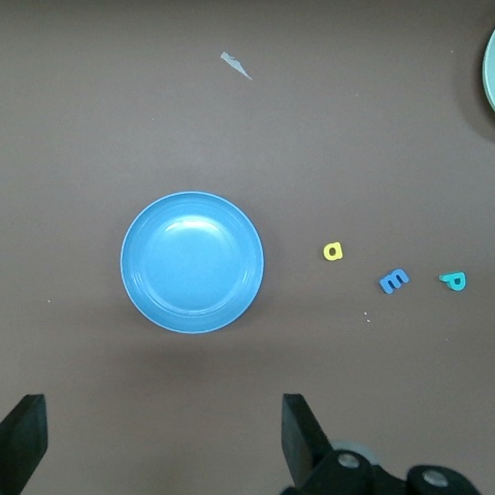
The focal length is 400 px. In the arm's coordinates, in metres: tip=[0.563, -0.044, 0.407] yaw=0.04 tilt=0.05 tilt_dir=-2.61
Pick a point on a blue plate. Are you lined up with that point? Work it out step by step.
Blue plate: pixel (193, 264)
Where the gripper would land: (196, 263)
Offset right in the image ≈ -0.004 m
Offset up in the image ≈ -0.001 m
Image right, in the arm's axes = (cos(yaw), sin(yaw)) = (cos(0.04), sin(0.04)) = (0.999, 0.040)
Image up, in the arm's axes = (-sin(yaw), cos(yaw)) = (-0.040, 0.999)
Move = offset right * image right + offset up * image up = -0.004 * (0.999, 0.040) + (-0.001) * (-0.040, 0.999) = (-0.004, -0.001) m
Target = tip + move = (0.563, -0.044) + (-0.004, -0.001) = (0.559, -0.045) m
Length of the move = sqrt((-0.004)^2 + (-0.001)^2) = 0.004 m
Lined up (within 0.02 m)? 0.004 < 0.02, so yes
